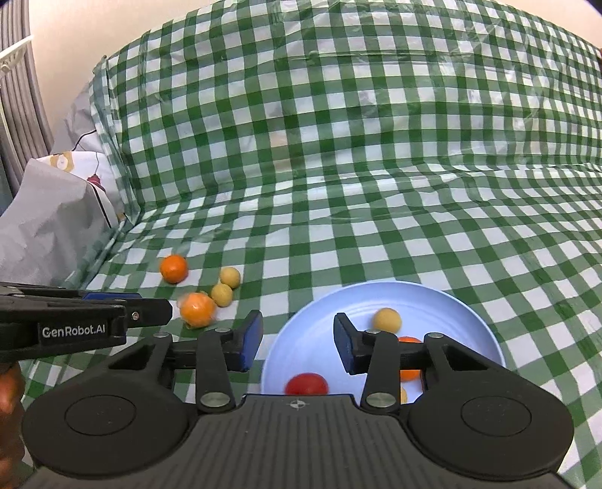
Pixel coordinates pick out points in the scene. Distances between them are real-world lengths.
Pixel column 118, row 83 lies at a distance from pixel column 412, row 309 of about 719 millimeters.
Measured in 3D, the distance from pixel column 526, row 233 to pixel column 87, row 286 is 695 millimeters.
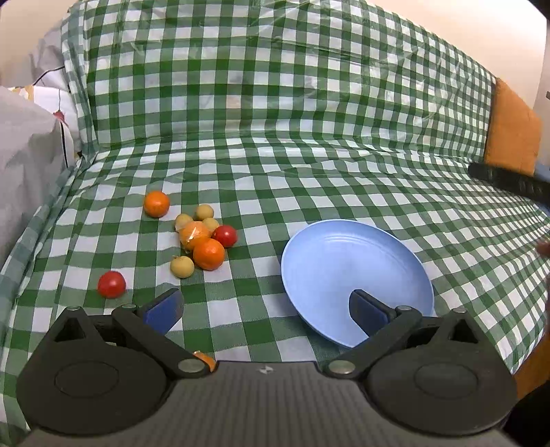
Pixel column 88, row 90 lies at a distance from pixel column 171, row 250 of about 442 millimeters.
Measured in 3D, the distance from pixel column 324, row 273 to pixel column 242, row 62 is 479 millimeters.
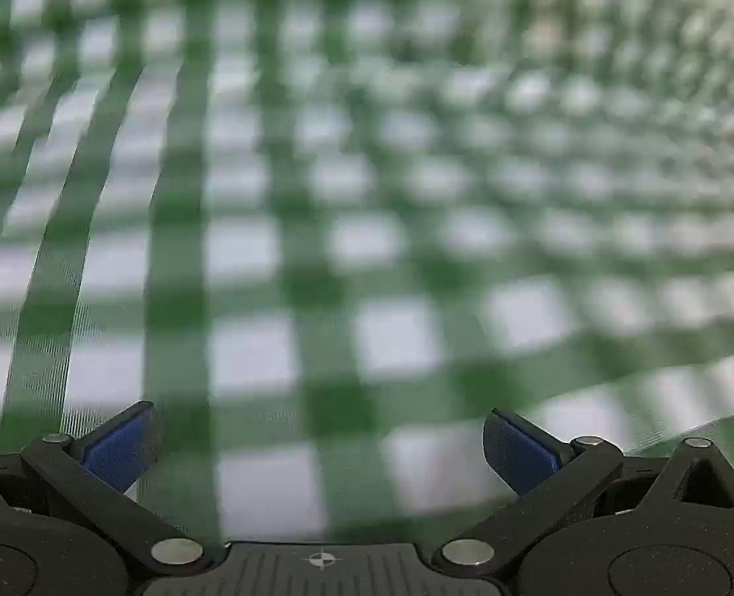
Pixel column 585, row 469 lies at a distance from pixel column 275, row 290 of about 150 millimeters.
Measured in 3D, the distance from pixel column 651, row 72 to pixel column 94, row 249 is 614 millimeters.
